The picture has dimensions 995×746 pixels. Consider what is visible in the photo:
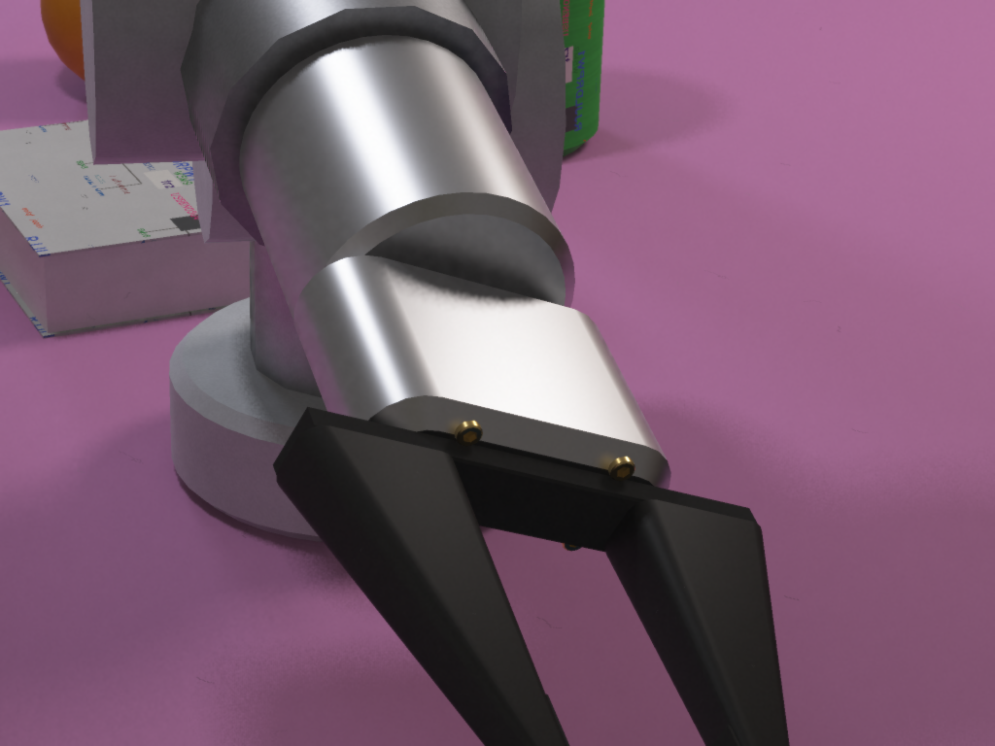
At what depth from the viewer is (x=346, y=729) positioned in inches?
24.51

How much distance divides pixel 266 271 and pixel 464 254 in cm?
22.9

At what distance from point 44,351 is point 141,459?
0.086 meters

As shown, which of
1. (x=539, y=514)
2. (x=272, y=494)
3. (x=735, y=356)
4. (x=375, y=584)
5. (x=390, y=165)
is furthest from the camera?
(x=735, y=356)

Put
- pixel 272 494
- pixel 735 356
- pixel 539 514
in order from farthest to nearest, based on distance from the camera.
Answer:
pixel 735 356 > pixel 272 494 > pixel 539 514

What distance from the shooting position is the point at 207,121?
0.534m

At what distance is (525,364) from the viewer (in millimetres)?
471

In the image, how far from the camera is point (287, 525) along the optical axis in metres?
0.704

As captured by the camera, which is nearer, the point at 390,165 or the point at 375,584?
the point at 375,584

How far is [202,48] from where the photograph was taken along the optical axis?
0.540 m

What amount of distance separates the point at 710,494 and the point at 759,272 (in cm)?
17.3

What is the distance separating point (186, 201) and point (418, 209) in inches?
15.44

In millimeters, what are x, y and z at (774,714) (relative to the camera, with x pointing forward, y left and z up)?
(432, -48, -59)

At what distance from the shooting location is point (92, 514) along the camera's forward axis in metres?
0.718

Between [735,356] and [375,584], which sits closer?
[375,584]

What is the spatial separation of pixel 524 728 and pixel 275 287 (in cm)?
33.0

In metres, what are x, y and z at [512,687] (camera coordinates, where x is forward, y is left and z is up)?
(0.400, -0.002, -0.050)

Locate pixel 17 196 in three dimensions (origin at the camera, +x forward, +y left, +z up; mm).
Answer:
(859, 164, 60)

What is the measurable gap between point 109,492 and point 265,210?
0.779 feet

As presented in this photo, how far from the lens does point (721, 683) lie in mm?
432

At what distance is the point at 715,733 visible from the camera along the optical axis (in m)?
0.429

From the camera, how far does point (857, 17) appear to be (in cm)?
118.0

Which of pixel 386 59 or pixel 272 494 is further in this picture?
pixel 272 494
